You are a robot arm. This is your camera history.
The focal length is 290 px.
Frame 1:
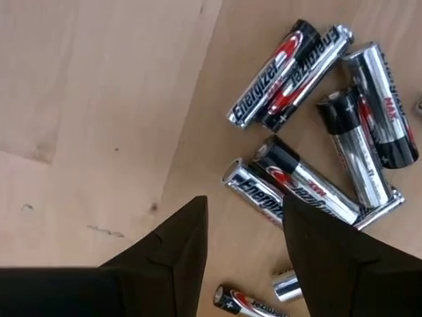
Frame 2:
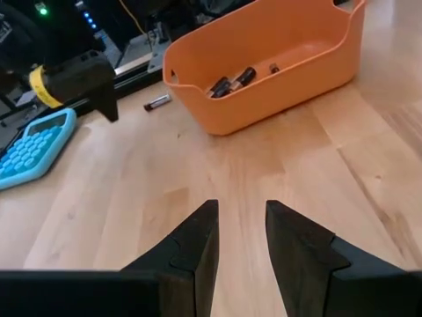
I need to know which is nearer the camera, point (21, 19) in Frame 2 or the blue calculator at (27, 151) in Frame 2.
Pretty sure it's point (21, 19) in Frame 2.

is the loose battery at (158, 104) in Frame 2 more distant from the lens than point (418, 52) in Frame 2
yes

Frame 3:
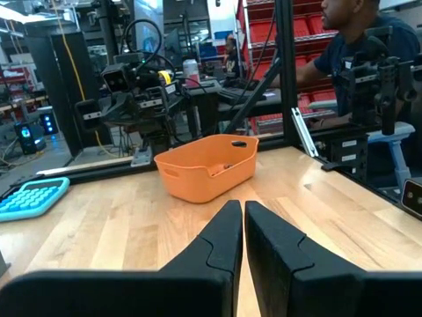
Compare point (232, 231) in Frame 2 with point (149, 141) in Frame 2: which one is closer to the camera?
Point (232, 231) in Frame 2 is closer.

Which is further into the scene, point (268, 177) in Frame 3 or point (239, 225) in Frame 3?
Point (268, 177) in Frame 3.

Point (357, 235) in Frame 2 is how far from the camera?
Point (357, 235) in Frame 2 sits about 17.8 cm away.

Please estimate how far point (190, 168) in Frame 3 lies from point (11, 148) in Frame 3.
About 524.7 cm, straight-line.

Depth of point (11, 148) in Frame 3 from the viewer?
It's about 467.4 cm away.

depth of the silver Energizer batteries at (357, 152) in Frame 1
Depth: 10.6 cm.

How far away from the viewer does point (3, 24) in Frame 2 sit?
About 24.6 cm from the camera.

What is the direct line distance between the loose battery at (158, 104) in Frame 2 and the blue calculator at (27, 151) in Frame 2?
Around 21.9 cm, point to point.

